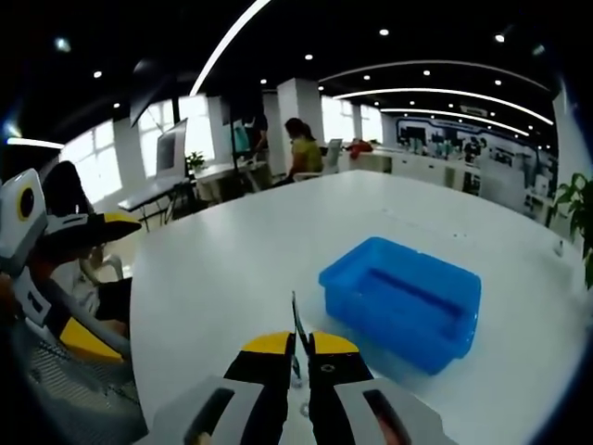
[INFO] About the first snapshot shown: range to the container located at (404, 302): 0.2 metres
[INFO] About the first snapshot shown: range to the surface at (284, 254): 0.3 metres
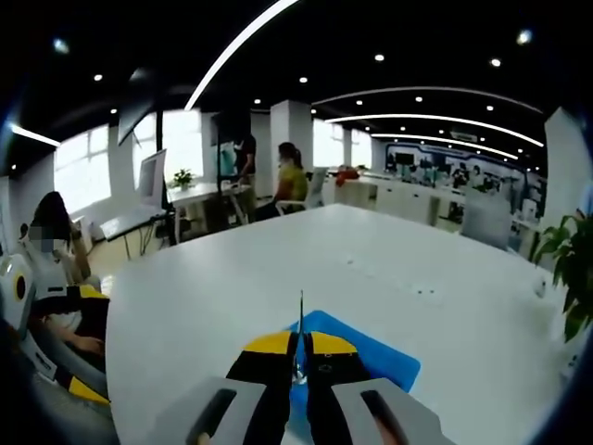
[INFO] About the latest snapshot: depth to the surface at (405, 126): 4.5 metres
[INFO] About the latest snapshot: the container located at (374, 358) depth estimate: 0.2 metres
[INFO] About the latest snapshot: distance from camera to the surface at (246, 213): 2.5 metres
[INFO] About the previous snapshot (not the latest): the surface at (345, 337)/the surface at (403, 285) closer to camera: the surface at (345, 337)
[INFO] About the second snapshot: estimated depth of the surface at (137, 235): 2.9 metres
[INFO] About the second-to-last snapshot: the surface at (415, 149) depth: 4.2 metres
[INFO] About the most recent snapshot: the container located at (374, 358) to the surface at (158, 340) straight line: 0.3 metres
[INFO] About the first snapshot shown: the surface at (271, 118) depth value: 4.2 metres
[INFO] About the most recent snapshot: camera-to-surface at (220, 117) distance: 1.5 metres
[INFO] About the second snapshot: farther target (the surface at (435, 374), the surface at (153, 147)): the surface at (153, 147)
